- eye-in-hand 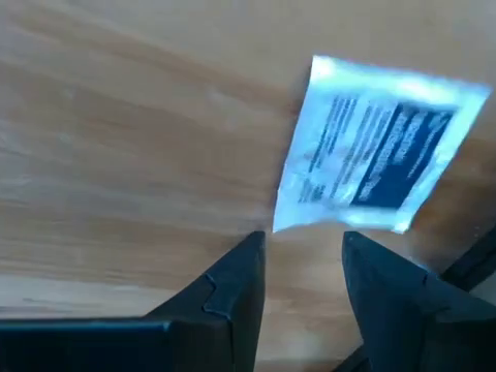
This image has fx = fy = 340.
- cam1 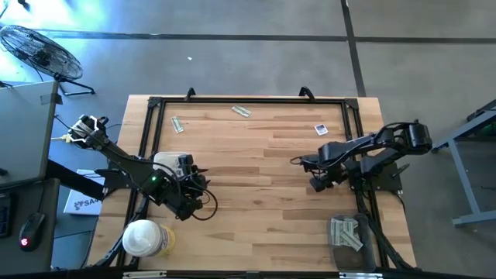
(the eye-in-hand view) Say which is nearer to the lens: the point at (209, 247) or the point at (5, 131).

point at (5, 131)

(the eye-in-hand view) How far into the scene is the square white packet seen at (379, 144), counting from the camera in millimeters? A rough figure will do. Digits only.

103

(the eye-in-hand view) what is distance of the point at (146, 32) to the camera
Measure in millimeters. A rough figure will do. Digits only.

73

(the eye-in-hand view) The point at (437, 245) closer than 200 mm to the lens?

yes

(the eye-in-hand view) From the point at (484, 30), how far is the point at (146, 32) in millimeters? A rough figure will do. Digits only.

85

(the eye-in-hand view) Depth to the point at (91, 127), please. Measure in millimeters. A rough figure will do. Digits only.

85

